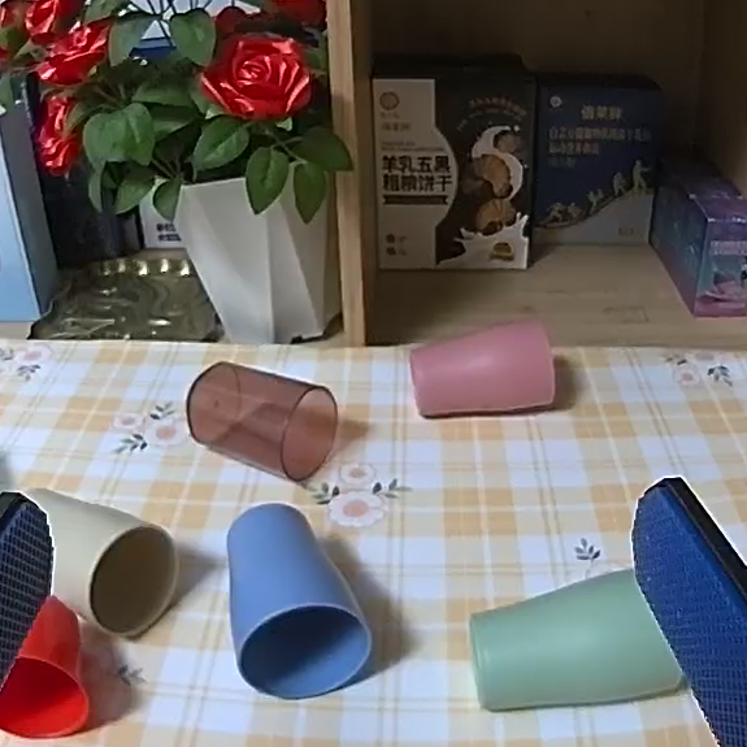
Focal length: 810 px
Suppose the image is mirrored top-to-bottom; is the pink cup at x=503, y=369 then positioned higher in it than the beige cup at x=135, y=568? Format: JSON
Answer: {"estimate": "no"}
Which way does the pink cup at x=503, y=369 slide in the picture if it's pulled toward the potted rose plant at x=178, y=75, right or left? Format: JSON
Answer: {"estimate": "left"}
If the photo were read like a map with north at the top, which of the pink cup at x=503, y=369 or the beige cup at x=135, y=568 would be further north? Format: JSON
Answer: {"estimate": "the pink cup"}
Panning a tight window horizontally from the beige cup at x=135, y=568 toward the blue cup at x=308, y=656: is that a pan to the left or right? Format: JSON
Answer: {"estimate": "right"}
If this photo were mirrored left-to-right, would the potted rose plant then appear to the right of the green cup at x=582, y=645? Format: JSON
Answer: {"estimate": "yes"}
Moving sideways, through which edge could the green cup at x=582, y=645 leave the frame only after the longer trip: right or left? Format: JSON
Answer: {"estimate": "left"}
